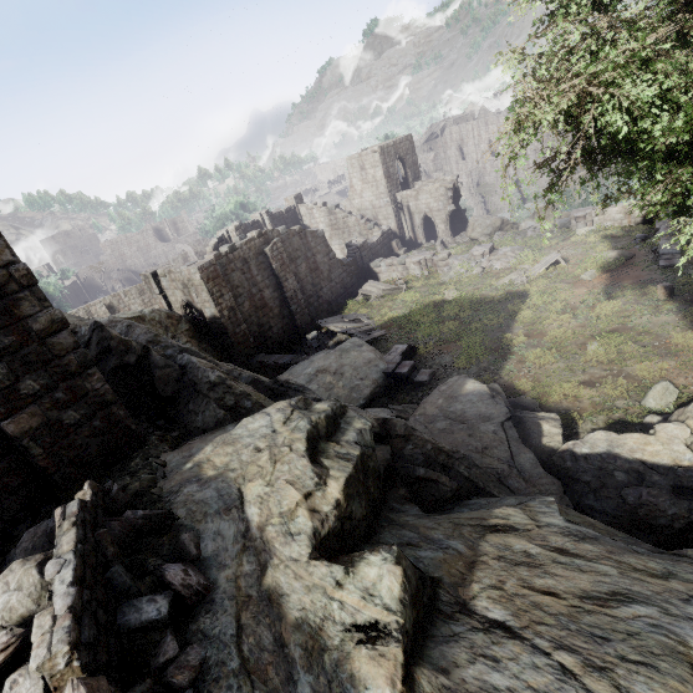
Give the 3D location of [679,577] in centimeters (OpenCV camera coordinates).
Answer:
(287, 199, 344)

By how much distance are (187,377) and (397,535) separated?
5065 mm

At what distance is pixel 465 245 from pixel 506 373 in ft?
64.1

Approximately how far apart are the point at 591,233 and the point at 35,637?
2956 cm

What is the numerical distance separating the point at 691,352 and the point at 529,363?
4.76 meters

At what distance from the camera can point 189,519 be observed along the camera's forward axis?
4.73 meters

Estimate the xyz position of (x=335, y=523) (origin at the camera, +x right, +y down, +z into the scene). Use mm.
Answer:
(-123, 1925, 4335)

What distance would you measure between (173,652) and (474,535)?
3171 mm

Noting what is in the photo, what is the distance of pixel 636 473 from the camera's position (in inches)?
319

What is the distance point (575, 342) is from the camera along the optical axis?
15.6 metres

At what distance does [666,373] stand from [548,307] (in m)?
6.87

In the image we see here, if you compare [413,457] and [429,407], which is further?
[429,407]

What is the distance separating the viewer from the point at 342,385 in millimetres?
17071

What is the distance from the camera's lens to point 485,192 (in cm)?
6510

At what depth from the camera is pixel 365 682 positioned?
2.76 metres

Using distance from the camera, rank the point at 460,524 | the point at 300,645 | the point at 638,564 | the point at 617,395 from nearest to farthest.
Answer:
the point at 300,645, the point at 638,564, the point at 460,524, the point at 617,395

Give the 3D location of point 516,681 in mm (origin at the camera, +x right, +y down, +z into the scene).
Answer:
(1134, 2227, 2650)

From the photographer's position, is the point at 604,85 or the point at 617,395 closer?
the point at 604,85

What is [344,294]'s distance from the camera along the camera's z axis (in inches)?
1224

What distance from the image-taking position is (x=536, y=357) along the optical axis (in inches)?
606

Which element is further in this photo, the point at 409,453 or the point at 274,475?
the point at 409,453

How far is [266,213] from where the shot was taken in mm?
36118

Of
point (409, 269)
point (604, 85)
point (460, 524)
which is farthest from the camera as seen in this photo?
point (409, 269)
